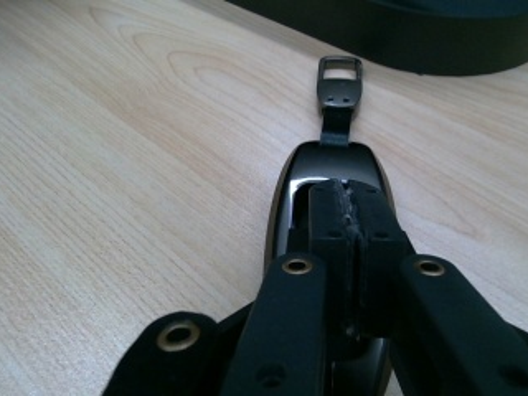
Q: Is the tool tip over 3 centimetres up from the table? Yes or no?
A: No
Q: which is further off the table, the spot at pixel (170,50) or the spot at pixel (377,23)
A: It's the spot at pixel (377,23).
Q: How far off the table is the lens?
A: It's 11.3 centimetres up.
